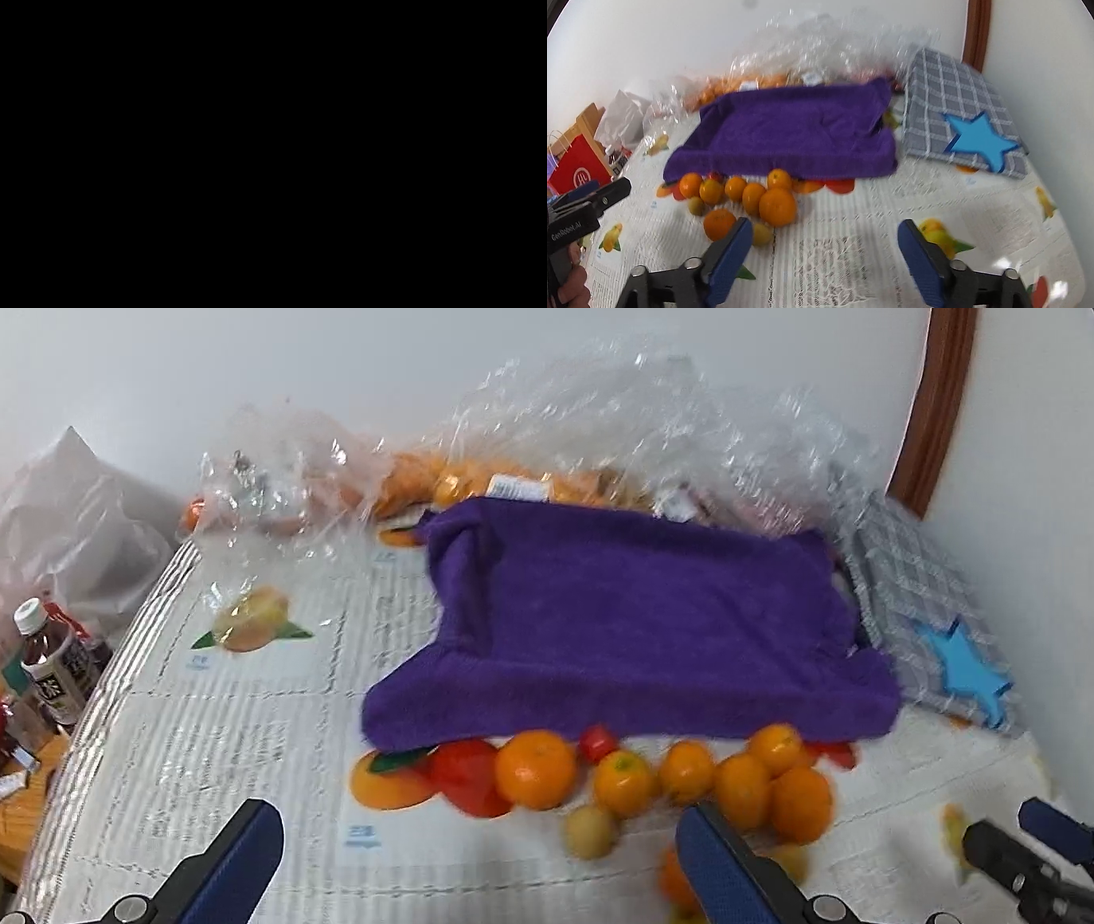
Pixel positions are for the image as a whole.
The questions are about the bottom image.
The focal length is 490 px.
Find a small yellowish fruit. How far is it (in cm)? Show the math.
Position in the image: (591, 831)
Opposite edges: (579, 859), (601, 807)
Apparent size = √((601 - 579)² + (859 - 807)²) = 56 px
Real size ≈ 2.6 cm
Depth = focal length × real size / apparent size = 490 × 2.6 / 56 = 22.8 cm
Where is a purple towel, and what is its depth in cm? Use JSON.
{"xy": [634, 624], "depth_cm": 34.0}
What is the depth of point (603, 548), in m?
0.41
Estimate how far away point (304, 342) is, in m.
0.41
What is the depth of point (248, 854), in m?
0.09
